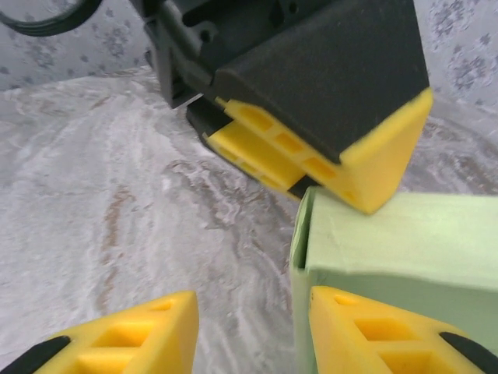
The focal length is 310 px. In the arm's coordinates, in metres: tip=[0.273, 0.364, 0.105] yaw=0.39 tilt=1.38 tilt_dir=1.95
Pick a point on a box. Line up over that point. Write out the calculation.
Box: pixel (405, 242)
Where the gripper would land: below the picture
Error right in the picture ~ 0.047 m
Error up in the picture ~ 0.011 m
Picture right, in the arm's axes = (cos(yaw), sin(yaw)) = (cos(0.39), sin(0.39)) = (0.925, 0.380)
Picture up, in the arm's axes = (-sin(yaw), cos(yaw)) = (-0.380, 0.925)
Move = error right * picture right + error up * picture up = 0.047 * (0.925, 0.380) + 0.011 * (-0.380, 0.925) = (0.039, 0.028) m
Target = tip + move = (0.273, 0.364) + (0.039, 0.028) = (0.312, 0.392) m
Length of the move = sqrt(0.039**2 + 0.028**2) = 0.048 m
Lined up already (within 0.02 m)? 0.048 >= 0.02, so no
